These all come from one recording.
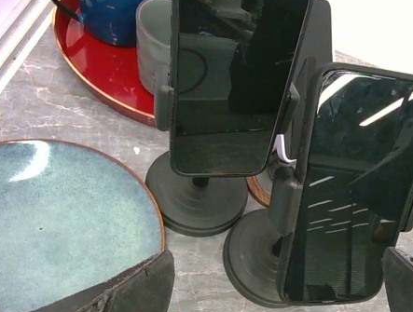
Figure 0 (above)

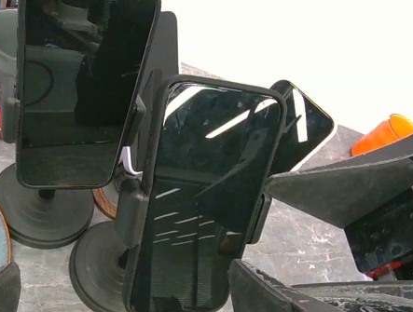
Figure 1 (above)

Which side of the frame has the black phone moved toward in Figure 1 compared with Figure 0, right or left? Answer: left
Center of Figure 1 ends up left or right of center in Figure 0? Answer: right
